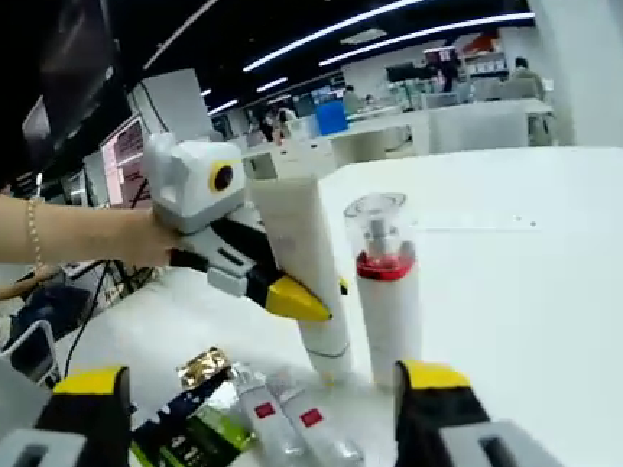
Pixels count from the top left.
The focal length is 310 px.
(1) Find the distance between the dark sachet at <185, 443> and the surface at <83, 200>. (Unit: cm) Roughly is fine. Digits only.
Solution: 155
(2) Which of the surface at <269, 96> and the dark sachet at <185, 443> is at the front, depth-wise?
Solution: dark sachet at <185, 443>
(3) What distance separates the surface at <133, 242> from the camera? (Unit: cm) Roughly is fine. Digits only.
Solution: 25
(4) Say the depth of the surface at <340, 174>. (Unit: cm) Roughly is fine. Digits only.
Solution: 109
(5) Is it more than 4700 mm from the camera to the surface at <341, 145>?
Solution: No.
